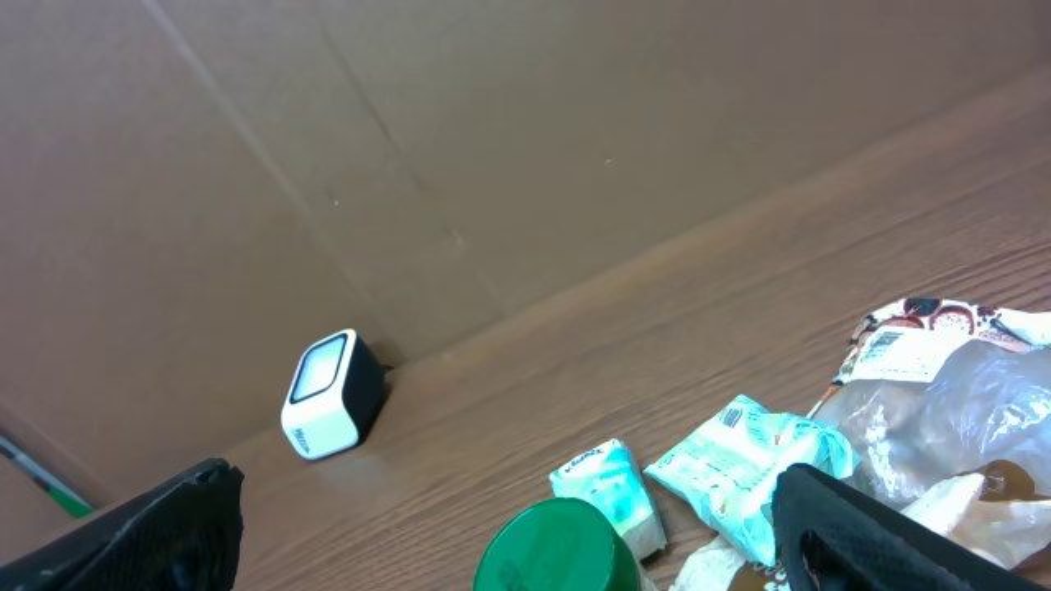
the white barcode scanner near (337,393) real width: 12 cm.
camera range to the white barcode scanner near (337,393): 56 cm.
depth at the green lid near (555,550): 22 cm.
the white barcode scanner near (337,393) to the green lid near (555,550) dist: 40 cm.
